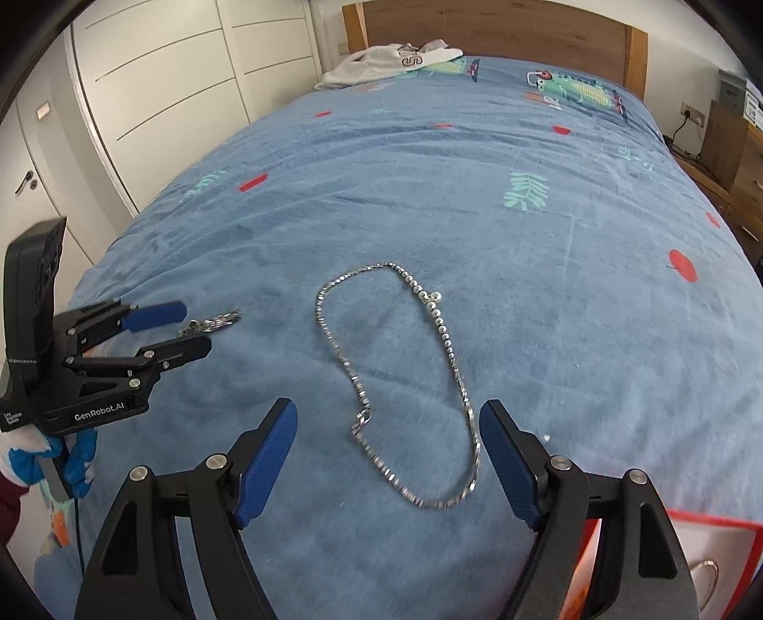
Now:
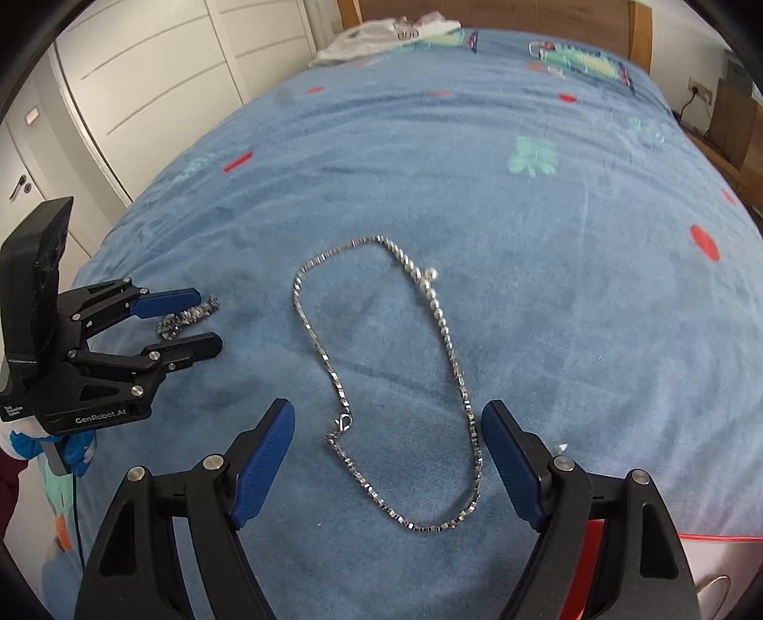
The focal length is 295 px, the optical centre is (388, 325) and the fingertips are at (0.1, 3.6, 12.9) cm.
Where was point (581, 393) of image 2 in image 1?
[561, 395]
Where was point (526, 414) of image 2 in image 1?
[516, 410]
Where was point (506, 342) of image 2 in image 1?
[498, 353]
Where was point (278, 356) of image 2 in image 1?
[302, 363]
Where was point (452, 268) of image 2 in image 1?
[454, 292]
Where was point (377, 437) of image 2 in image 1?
[392, 428]
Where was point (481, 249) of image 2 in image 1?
[478, 275]
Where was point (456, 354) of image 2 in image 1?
[457, 362]
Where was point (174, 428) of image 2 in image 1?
[197, 425]
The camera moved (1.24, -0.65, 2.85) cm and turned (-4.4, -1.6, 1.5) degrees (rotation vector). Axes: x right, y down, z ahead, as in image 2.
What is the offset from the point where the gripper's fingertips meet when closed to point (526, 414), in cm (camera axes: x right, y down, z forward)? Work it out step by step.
Match in image 1: (516, 410)
Lens distortion: large, but it has little effect on this depth
Corrected for the turn = (516, 410) rotated by (4.4, 1.6, -1.5) degrees = (525, 383)
Shift in y = 383 - 414 = -31 px
Pixels from centre = 383 - 325 = 58 px
Depth = (focal length · move down - pixels from centre · move ahead) / shift = (295 · (-0.65) - 58 · 2.85) / (-31) = (-191.75 - 165.3) / (-31) = -357.05 / (-31) = 11.5 cm
Right of the camera ≈ 6.1 cm
Down from the camera ≈ 3.9 cm
From the fingertips = (right, down, depth) - fingertips = (6.1, 3.9, 11.5) - (0.1, 3.6, 12.9) = (6.0, 0.3, -1.4) cm
Would closing now pinch that exact spot? no
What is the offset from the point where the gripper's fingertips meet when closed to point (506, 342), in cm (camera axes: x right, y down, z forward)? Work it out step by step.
Match in image 1: (498, 353)
Lens distortion: small
Corrected for the turn = (498, 353) rotated by (4.4, 1.6, -1.5) degrees = (507, 327)
Shift in y = 327 - 342 = -15 px
Pixels from centre = 327 - 325 = 2 px
Depth = (focal length · move down - pixels from centre · move ahead) / shift = (295 · (-0.65) - 2 · 2.85) / (-15) = (-191.75 - 5.7) / (-15) = -197.45 / (-15) = 13.2 cm
Right of the camera ≈ 5.6 cm
Down from the camera ≈ 0.8 cm
From the fingertips = (right, down, depth) - fingertips = (5.6, 0.8, 13.2) - (0.1, 3.6, 12.9) = (5.5, -2.8, 0.3) cm
Would closing now pinch that exact spot? no
